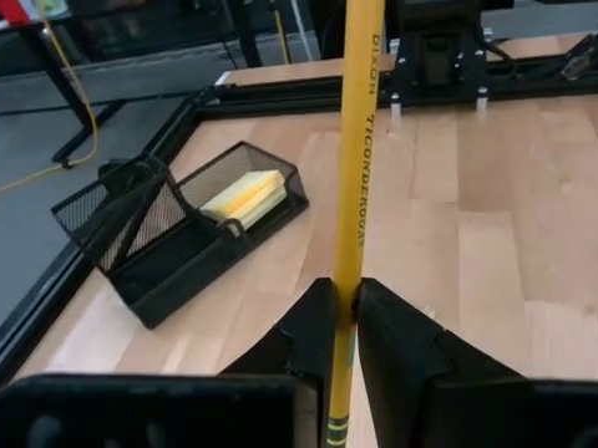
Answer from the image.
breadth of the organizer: 14 centimeters.
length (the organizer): 21 centimeters.
